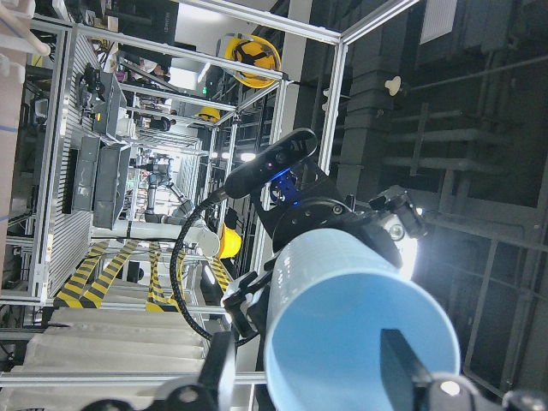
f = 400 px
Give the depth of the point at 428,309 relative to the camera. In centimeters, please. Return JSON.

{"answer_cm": 16.3}

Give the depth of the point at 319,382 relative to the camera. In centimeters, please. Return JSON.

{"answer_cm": 18.9}

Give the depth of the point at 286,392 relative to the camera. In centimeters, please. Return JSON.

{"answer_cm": 18.2}

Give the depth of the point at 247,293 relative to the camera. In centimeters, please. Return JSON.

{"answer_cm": 28.1}

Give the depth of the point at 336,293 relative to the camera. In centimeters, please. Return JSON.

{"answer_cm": 21.4}

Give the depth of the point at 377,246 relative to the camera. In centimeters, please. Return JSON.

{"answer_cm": 25.6}

